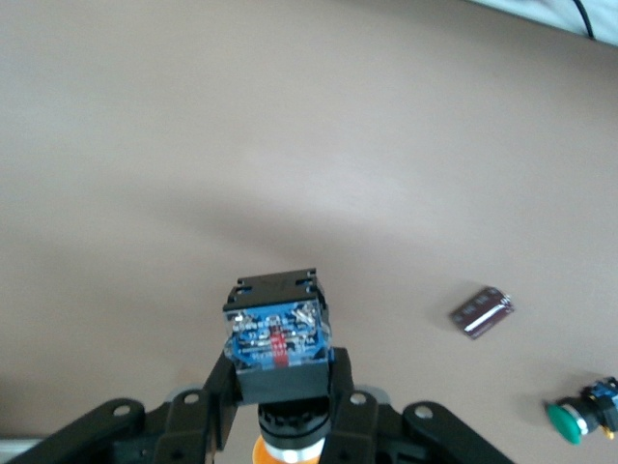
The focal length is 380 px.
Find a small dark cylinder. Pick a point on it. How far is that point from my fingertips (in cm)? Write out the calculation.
Where the fingertips would meet: pixel (286, 369), depth ~ 16.4 cm
Small dark cylinder: pixel (481, 312), depth ~ 35.9 cm
Forward = object depth - fingertip depth = 35.9 - 16.4 = 19.5 cm
Right of the fingertips ~ 17.5 cm
Down from the fingertips ~ 1.7 cm
Straight-line distance = sqrt(forward**2 + right**2 + down**2) = sqrt(19.5**2 + 17.5**2 + 1.7**2) = 26.3 cm
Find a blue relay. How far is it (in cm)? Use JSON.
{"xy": [277, 333], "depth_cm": 15.1}
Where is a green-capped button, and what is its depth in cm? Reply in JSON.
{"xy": [580, 419], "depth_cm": 36.3}
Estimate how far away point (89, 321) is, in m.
0.393
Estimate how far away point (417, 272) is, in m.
0.378
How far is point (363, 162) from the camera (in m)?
0.370
